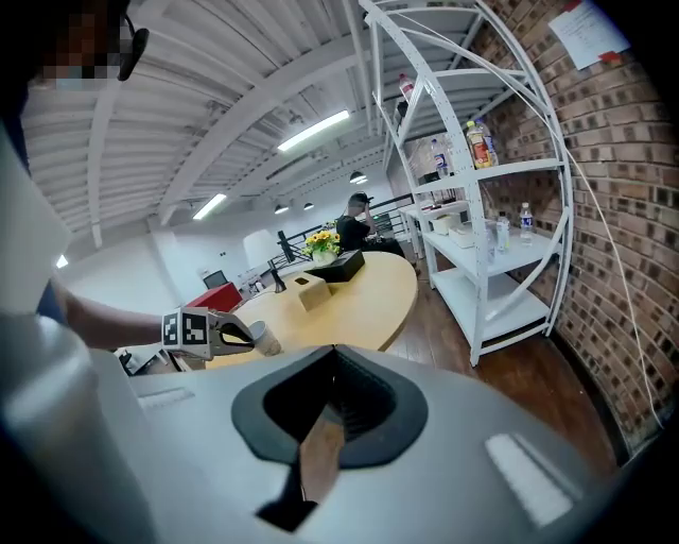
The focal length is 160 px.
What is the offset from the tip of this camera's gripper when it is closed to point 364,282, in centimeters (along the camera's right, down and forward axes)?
(10.3, -0.8, 49.6)

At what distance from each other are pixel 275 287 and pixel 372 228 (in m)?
1.154

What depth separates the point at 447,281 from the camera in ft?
3.947

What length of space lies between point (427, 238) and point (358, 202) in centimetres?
82.2

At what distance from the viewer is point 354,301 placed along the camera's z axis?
50.1 centimetres

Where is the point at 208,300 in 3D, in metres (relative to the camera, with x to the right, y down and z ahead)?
(-1.549, 0.356, 1.580)

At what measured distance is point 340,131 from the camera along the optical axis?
8.247 feet

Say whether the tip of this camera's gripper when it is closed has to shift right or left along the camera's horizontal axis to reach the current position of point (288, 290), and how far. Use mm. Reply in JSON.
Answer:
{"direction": "left", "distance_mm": 263}

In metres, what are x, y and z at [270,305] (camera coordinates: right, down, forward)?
(-0.329, 0.168, 0.720)

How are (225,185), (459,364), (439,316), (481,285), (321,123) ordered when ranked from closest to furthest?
(481,285), (459,364), (439,316), (321,123), (225,185)

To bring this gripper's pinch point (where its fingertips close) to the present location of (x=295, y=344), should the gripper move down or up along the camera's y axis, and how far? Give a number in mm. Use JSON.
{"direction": "down", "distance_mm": 147}

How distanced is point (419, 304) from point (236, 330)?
142.3 cm

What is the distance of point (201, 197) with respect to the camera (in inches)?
116.47

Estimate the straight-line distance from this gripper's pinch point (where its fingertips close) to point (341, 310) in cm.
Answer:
38.0

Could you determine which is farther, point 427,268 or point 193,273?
point 193,273

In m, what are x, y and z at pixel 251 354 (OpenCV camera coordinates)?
(-0.258, 0.249, 0.409)

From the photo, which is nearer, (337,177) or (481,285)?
(481,285)

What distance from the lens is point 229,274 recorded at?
164.81 inches

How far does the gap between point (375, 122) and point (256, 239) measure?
10.552 ft

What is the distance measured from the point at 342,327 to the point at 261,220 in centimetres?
523.6

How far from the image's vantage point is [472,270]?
0.573m

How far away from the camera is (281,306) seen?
66.2cm

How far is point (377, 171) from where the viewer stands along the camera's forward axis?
4289 mm

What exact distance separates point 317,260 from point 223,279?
3.205m

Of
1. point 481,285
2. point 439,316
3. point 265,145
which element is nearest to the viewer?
point 481,285

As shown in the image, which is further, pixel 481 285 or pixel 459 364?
pixel 459 364

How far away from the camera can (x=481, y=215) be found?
0.420 metres
